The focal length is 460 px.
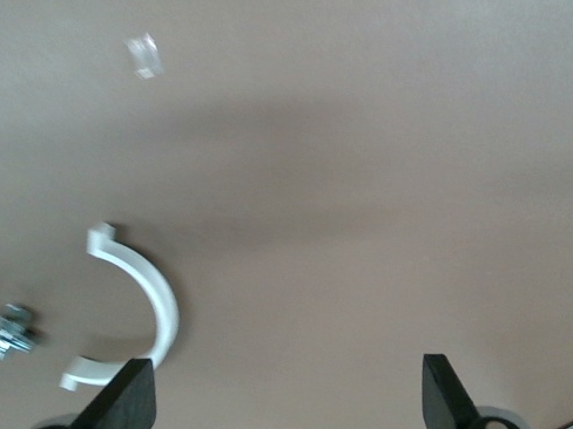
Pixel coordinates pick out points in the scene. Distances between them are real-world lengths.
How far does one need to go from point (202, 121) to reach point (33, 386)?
1.231ft

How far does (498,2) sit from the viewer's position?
346 mm

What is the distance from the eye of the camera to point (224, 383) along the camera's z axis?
0.51 metres

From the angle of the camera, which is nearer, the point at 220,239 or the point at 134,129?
the point at 134,129

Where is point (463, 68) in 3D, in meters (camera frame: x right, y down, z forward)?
(0.148, -0.123, 0.367)

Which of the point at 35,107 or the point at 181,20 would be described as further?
the point at 35,107

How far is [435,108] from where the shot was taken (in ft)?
1.25

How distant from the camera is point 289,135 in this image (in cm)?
40.6

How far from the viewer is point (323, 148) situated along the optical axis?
1.332ft

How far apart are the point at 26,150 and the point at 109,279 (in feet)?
0.49

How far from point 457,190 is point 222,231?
8.84 inches

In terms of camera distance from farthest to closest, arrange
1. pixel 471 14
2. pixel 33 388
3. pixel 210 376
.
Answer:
pixel 33 388, pixel 210 376, pixel 471 14

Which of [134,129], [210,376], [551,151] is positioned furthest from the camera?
[210,376]

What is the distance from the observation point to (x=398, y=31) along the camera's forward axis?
363 mm

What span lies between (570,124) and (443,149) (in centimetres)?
10.9

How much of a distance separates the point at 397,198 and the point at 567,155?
15.3cm

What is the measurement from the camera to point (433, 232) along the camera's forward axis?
0.42m

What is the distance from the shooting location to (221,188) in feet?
1.42

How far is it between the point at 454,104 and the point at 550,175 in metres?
0.11

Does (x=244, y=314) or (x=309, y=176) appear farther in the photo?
(x=244, y=314)

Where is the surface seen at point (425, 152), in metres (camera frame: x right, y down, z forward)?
(0.124, -0.055, 0.396)

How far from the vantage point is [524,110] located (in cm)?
37.2

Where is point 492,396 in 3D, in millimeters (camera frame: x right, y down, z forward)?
(220, 195, 476)
